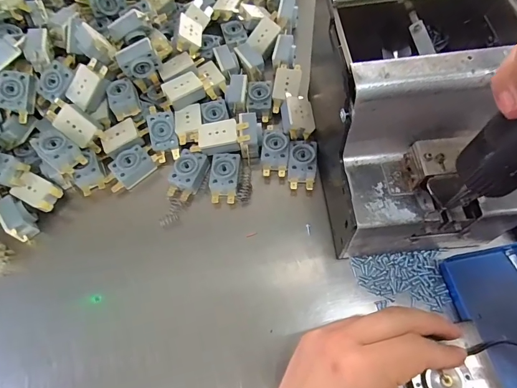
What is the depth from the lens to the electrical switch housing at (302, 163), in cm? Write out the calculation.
Opposite edges: (297, 141), (295, 190)
Actual span across the view ≈ 4.7 cm
Span in the image = √((297 - 295)² + (190 - 141)²) = 49 px
Focal length ≈ 350 px
Depth = focal length × actual span / span in the image = 350 × 4.7 / 49 = 33.6 cm
